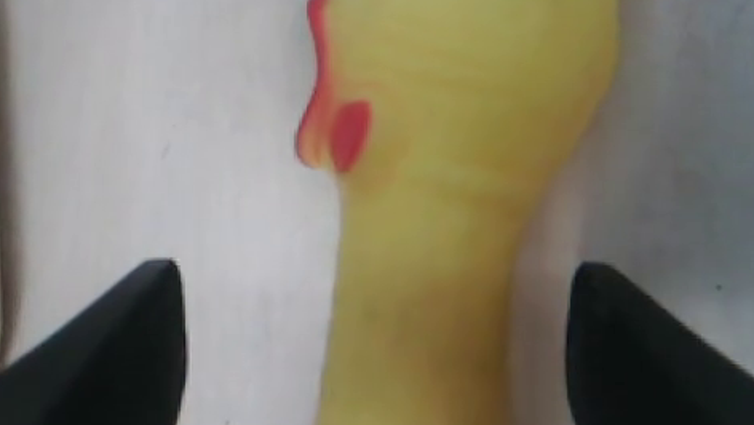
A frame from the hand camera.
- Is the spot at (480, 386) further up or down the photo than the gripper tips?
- Down.
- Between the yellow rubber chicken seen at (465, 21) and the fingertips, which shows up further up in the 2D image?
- The yellow rubber chicken seen at (465, 21).
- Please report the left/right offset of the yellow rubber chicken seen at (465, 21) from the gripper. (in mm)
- Right 11 mm.
